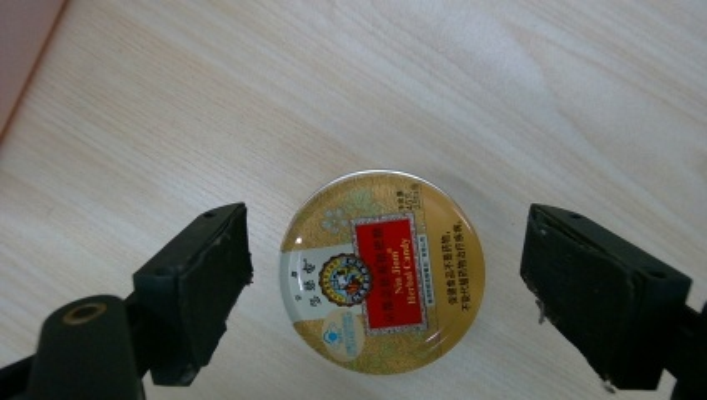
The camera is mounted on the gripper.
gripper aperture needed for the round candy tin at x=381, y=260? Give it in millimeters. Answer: 68
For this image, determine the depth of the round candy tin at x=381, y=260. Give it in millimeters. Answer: 120
